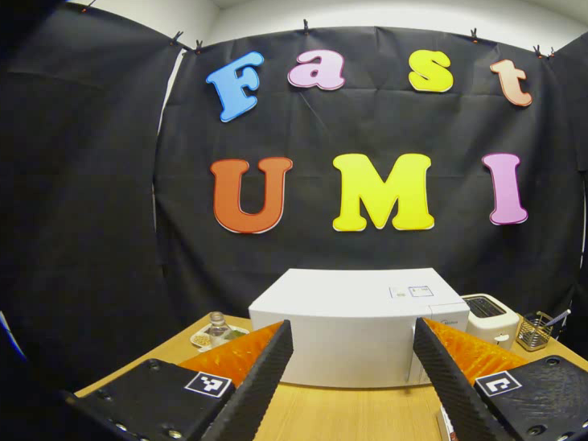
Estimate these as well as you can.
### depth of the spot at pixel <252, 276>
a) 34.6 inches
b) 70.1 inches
a

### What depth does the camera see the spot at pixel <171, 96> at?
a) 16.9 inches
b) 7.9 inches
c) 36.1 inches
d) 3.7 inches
c

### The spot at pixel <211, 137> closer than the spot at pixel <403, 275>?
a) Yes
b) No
b

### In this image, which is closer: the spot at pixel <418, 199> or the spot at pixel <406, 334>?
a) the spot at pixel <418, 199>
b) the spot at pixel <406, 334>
b

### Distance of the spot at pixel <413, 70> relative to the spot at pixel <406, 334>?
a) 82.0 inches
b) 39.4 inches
b

